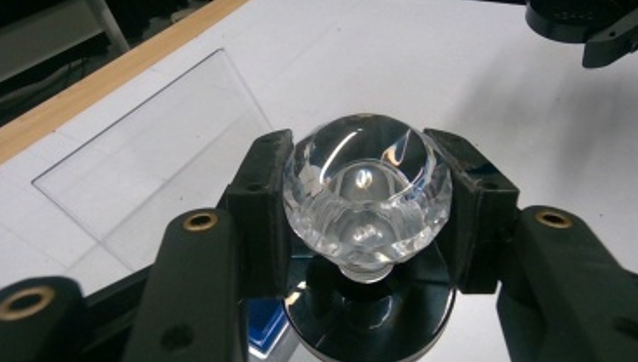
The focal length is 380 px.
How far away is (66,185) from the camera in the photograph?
0.197 metres

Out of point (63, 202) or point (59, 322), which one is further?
point (63, 202)

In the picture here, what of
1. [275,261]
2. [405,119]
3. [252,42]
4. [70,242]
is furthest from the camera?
[252,42]

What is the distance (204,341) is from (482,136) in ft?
0.978

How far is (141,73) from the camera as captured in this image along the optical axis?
431mm

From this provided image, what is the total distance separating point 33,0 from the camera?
4.670ft

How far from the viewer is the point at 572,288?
0.182 ft

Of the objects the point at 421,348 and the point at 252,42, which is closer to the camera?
the point at 421,348

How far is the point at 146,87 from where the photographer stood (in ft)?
1.351

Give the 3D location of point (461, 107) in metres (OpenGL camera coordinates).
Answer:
(0.127, 0.066, -0.330)

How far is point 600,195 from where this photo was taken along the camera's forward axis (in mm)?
249

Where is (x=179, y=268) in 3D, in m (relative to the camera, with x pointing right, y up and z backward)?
(-0.023, -0.015, -0.065)

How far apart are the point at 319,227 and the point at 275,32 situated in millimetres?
428

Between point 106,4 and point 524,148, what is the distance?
72.57 inches

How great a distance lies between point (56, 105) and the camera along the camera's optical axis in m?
0.439

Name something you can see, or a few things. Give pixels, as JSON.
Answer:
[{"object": "clear-knobbed stamp", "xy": [365, 201]}]

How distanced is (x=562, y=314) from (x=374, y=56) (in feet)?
1.252

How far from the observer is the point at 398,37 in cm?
42.6
